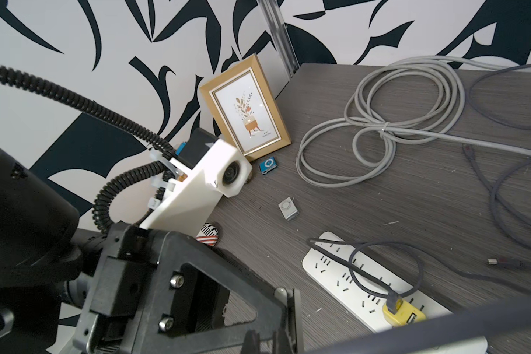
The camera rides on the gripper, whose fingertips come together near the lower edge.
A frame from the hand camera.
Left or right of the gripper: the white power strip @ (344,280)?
Right, judging by the image.
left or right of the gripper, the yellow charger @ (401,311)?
Hmm, right.
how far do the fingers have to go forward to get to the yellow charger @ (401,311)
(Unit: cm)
13.2 centimeters forward.
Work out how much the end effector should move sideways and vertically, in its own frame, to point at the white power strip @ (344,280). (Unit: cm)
Shift 10.9 centimeters right and 17.1 centimeters down.
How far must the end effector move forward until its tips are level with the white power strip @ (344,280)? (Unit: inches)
Around 8.4 inches forward.
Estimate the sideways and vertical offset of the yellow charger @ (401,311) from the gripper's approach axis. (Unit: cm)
Move 14.6 centimeters right and 13.7 centimeters down.
